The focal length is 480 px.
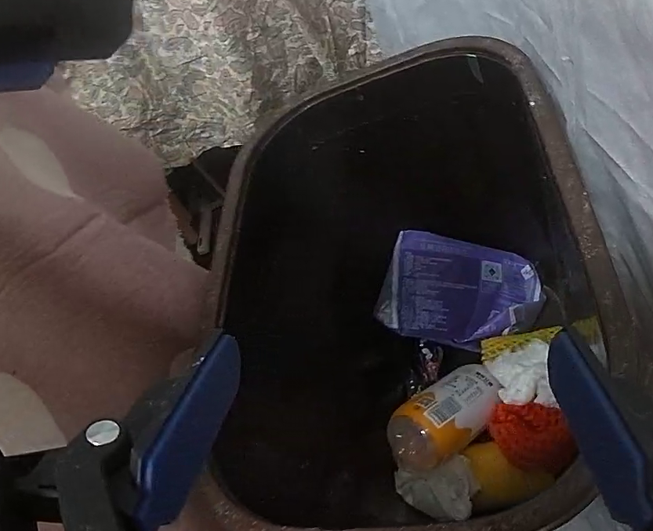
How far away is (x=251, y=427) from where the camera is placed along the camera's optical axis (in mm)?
263

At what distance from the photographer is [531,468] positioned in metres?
0.336

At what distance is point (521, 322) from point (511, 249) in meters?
0.074

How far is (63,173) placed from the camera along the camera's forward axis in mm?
262

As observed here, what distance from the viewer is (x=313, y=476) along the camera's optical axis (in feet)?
1.006

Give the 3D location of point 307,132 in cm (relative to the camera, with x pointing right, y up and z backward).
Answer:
(-1.5, 9.9, -35.2)

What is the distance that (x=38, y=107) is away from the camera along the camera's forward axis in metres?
0.262

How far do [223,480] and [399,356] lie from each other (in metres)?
0.279

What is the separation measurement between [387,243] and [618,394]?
373mm

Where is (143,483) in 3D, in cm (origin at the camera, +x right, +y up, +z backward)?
(-3.1, -3.6, -7.0)

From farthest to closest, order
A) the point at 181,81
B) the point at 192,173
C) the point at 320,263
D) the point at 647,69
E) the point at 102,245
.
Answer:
the point at 192,173 → the point at 181,81 → the point at 320,263 → the point at 102,245 → the point at 647,69

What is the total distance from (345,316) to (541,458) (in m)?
0.202

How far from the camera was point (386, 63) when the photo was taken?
317mm

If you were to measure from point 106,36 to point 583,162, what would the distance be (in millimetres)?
216

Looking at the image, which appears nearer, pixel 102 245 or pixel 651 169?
pixel 651 169

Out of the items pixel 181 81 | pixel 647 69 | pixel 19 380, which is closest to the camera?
pixel 647 69

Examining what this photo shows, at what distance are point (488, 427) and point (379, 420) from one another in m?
0.101

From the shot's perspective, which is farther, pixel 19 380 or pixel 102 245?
pixel 102 245

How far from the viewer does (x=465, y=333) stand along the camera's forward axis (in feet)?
1.430

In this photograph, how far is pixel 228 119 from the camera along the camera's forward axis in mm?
792

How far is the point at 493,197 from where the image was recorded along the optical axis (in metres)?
0.390

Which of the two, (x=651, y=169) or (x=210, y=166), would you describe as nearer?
(x=651, y=169)

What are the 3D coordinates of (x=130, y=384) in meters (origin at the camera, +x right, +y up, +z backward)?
(-0.114, -0.070, -0.258)
